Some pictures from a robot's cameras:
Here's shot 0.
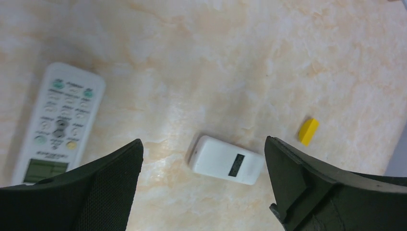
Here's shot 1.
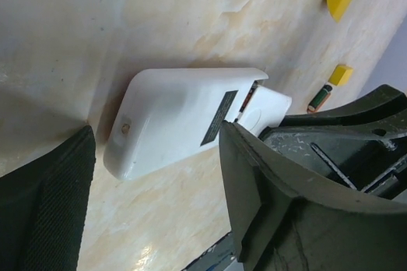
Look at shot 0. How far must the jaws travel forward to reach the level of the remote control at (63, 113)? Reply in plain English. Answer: About 44 mm along the axis.
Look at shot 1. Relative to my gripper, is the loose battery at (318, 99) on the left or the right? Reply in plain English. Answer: Right, no doubt.
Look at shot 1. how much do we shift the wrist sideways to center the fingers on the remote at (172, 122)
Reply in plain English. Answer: Something like 5 mm right.
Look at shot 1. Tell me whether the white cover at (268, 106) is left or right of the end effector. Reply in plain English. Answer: Right, that's it.
